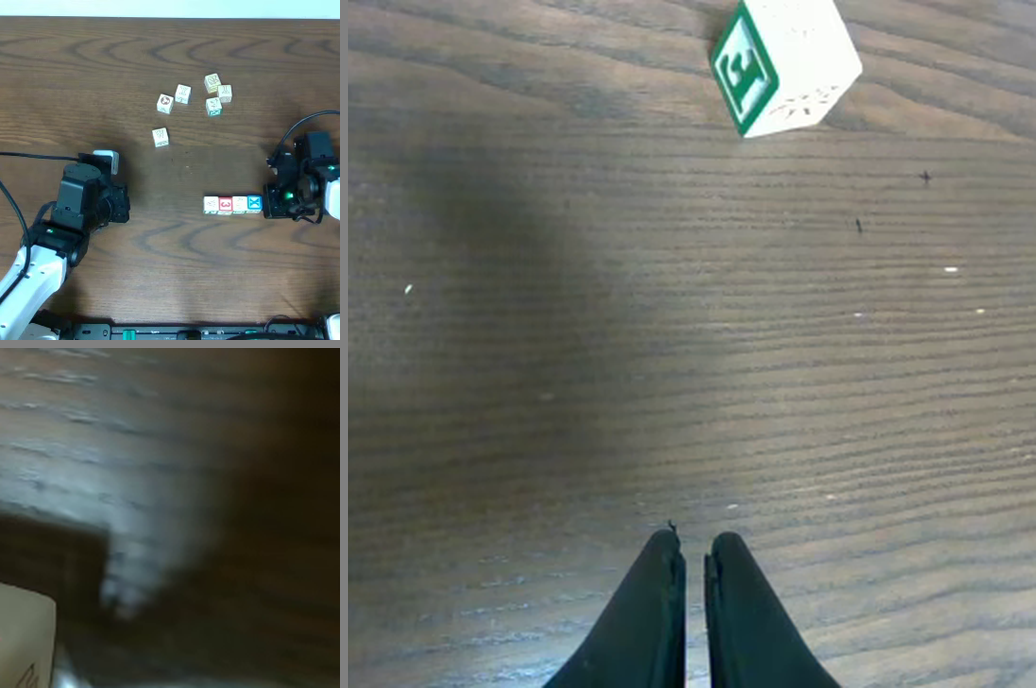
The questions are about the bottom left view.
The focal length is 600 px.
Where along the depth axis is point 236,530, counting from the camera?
I'd estimate 9.5 centimeters.

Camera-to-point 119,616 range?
About 10.1 centimeters.

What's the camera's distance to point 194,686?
10.3 centimeters.

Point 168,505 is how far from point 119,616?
Around 2.1 centimeters.

